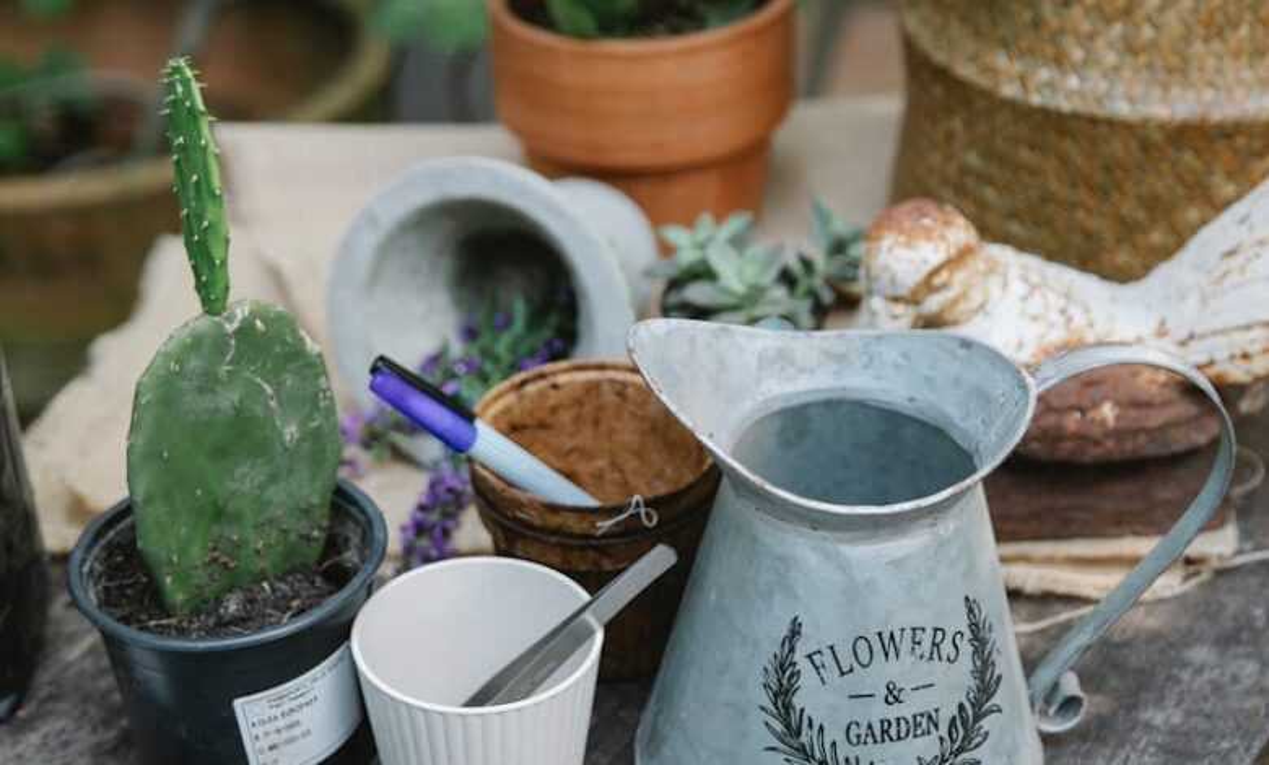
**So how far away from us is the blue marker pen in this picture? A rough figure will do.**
Depth: 876 millimetres.

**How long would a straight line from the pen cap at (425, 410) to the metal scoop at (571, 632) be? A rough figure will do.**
Just about 94 millimetres.

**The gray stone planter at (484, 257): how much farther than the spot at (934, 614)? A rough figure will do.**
The gray stone planter at (484, 257) is farther by 300 millimetres.

